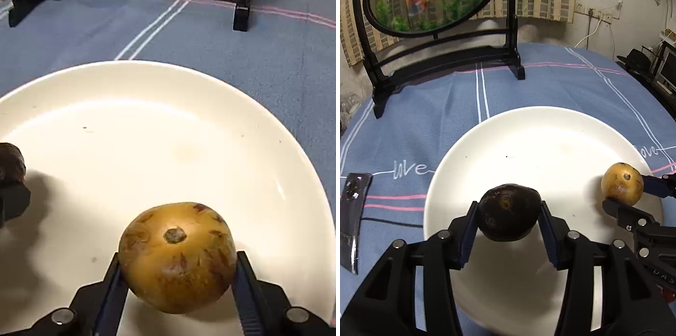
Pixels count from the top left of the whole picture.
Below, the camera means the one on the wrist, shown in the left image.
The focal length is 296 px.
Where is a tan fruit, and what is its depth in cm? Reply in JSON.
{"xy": [178, 255], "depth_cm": 9.7}
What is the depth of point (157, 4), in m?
0.34
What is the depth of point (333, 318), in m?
0.13
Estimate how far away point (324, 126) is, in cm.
20.3
